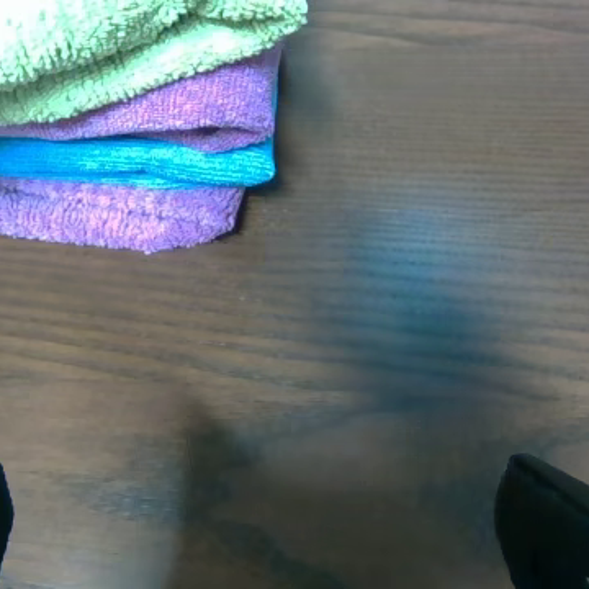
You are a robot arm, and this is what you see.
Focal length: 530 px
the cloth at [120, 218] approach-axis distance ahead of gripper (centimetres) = 13.7
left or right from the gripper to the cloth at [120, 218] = left
